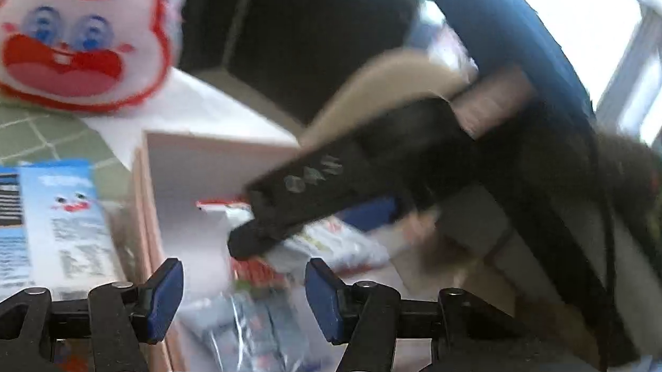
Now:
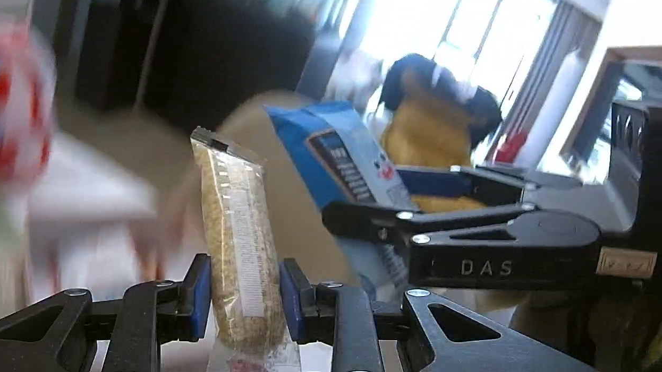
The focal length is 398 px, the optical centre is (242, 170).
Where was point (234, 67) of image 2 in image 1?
[332, 30]
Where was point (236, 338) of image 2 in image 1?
moved
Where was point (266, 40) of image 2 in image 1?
[369, 5]
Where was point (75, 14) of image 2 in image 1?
out of view
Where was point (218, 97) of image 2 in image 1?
[313, 61]
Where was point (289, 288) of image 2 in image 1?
on the gripper
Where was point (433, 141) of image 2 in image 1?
hidden
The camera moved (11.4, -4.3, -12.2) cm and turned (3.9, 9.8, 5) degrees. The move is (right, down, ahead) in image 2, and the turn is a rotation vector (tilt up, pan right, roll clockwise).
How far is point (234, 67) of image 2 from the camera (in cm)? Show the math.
Match in image 1: (332, 30)
Lens distortion: too large to triangulate
Depth ≈ 216.1 cm
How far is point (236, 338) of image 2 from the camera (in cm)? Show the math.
Match in image 1: it moved, so can't triangulate
Depth ≈ 12.5 cm
